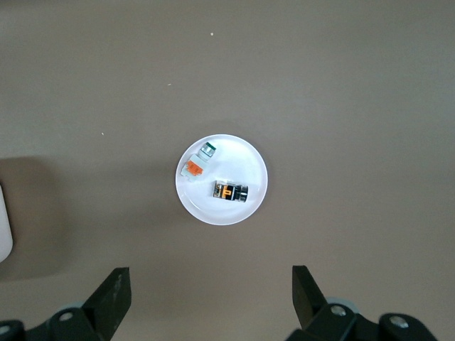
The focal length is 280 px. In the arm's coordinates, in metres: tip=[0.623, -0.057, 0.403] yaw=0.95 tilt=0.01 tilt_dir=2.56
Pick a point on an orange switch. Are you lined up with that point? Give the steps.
Orange switch: pixel (230, 191)
Going straight down, the gripper lands at: (222, 180)
Offset right in the image ≈ 0.017 m
Offset up in the image ≈ -0.019 m
Image right, in the arm's axes = (cos(yaw), sin(yaw)) = (cos(0.95), sin(0.95)) = (0.582, 0.813)
Image up, in the arm's axes = (-sin(yaw), cos(yaw)) = (-0.813, 0.582)
Move = offset right × image right + offset up × image up = 0.017 × (0.582, 0.813) + (-0.019) × (-0.813, 0.582) = (0.025, 0.003) m
Target = tip + move = (0.623, -0.057) + (0.025, 0.003) = (0.648, -0.054) m
Distance to move = √(0.025² + 0.003²) = 0.025 m
Lined up (within 0.02 m)? 0.025 ≥ 0.02, so no
